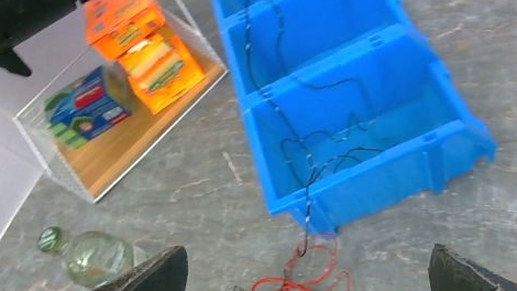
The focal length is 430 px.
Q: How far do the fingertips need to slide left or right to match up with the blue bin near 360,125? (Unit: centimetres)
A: Right 6.9 centimetres
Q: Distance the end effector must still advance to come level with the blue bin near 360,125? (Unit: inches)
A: Roughly 14.1 inches
